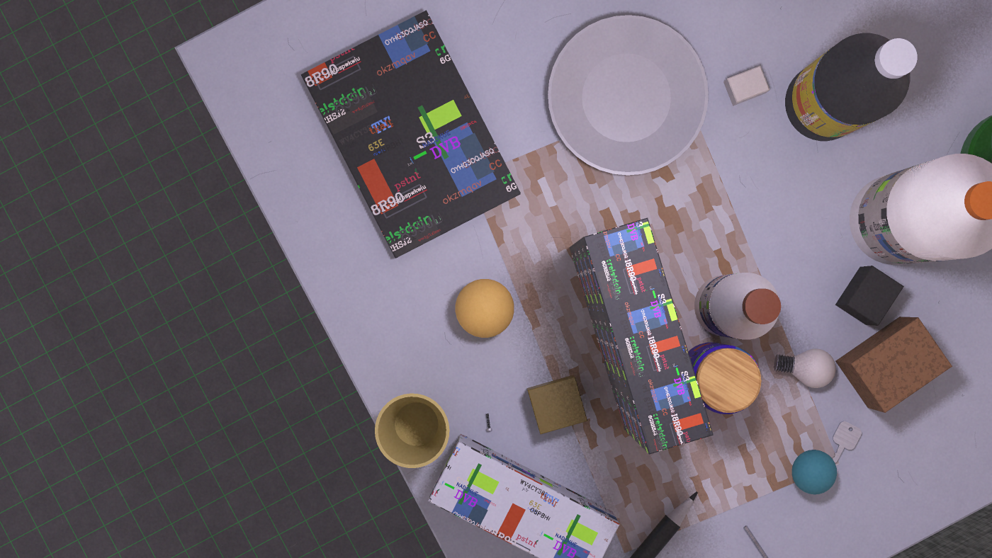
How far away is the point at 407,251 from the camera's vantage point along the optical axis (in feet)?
5.27

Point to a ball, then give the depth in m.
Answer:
(814,471), 1.576 m

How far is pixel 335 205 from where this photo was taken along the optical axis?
5.322 ft

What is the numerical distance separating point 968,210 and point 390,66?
1.896 ft

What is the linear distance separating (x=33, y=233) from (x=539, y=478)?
1236 mm

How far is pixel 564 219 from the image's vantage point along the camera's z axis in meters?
1.62

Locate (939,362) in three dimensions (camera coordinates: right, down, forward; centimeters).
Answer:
(41.3, 7.8, 154.6)

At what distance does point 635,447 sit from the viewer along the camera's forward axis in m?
1.62

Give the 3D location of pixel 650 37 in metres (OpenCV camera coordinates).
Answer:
(0.150, -0.233, 1.609)

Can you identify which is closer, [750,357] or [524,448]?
[750,357]

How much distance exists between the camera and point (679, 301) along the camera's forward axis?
162.0 cm

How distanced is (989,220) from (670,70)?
391 mm

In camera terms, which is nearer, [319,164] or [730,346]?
[730,346]

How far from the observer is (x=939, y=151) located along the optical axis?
1623mm

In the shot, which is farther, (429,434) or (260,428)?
(260,428)

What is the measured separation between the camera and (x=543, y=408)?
158.0 centimetres

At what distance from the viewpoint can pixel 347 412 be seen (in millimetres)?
2521

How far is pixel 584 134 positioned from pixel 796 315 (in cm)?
27.2

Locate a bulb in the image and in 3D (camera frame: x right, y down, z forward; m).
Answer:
[808, 367], at (0.298, 0.084, 1.584)
